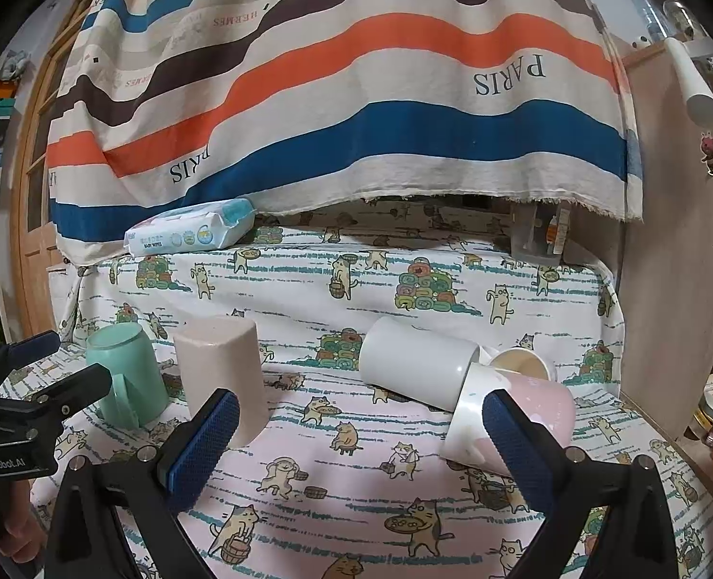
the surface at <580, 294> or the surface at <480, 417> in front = surface at <480, 417>
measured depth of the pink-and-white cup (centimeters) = 16.1
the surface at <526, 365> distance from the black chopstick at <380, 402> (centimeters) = Not in frame
